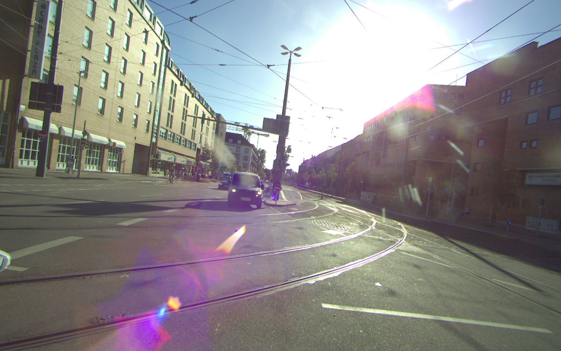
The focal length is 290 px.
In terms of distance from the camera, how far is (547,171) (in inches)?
1213

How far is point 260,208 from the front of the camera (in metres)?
14.9

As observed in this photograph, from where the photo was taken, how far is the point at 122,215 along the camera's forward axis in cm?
840

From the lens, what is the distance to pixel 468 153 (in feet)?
161

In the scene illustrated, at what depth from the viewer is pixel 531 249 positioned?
12.6m

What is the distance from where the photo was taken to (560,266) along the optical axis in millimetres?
9179

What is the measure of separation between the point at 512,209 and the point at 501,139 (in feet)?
31.6

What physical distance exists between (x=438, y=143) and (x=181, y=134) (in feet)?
158

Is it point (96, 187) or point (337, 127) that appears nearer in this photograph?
point (96, 187)

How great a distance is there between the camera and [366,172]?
230 feet

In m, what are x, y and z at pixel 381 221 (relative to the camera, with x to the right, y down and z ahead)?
(5.63, 2.10, 16.34)

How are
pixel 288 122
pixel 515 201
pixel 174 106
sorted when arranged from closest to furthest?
1. pixel 288 122
2. pixel 515 201
3. pixel 174 106

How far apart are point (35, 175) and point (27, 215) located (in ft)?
54.4

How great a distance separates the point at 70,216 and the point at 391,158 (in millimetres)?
62565

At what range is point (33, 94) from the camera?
64.2 ft

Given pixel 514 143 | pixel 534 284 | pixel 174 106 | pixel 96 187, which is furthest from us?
pixel 174 106

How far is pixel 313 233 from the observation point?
9331 mm

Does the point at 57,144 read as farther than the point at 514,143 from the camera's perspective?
No

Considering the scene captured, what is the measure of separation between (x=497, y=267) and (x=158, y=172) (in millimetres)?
58478

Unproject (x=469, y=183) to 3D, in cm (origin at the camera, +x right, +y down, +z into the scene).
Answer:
(2721, 8, 4184)

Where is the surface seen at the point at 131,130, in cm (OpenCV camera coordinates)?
(-1985, -668, 3814)

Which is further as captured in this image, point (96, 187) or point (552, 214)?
point (552, 214)

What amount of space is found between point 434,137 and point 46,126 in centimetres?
5311
